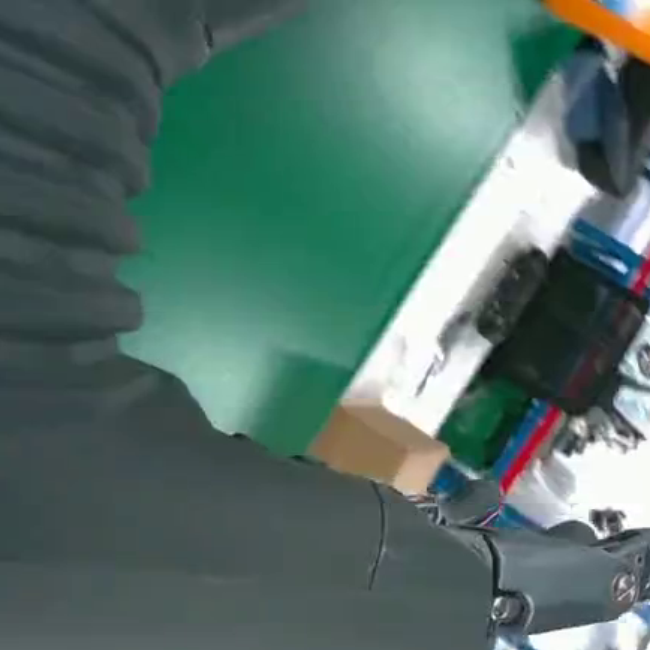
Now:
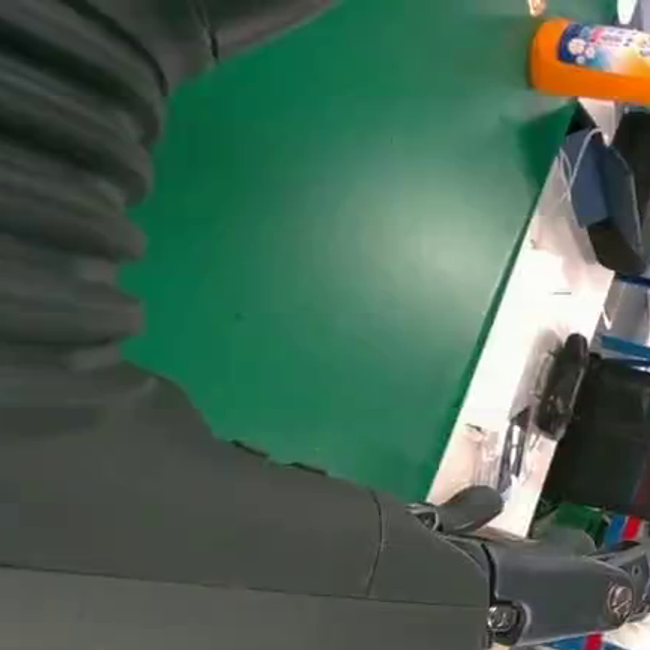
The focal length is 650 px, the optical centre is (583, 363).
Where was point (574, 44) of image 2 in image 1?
out of view
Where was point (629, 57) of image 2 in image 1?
out of view
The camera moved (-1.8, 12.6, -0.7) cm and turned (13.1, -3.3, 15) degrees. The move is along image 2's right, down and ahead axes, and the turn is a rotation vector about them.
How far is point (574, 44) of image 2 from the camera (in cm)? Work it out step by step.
Match in image 1: out of view, so can't triangulate
Estimated depth ≈ 70.9 cm
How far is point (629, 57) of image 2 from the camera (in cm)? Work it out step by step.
Match in image 1: out of view, so can't triangulate
Estimated depth ≈ 69.6 cm
